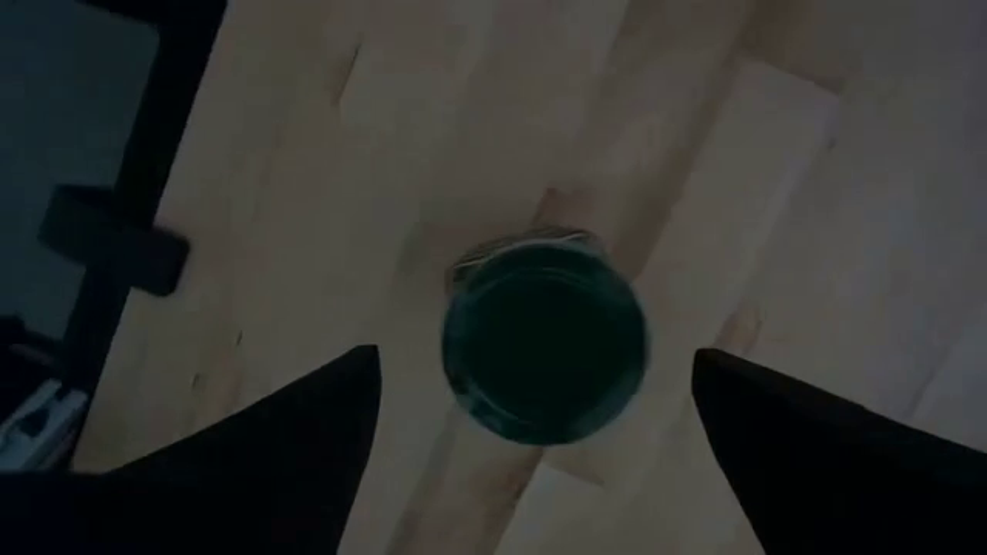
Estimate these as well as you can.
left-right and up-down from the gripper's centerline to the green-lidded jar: left by 0.001 meters, then up by 0.008 meters
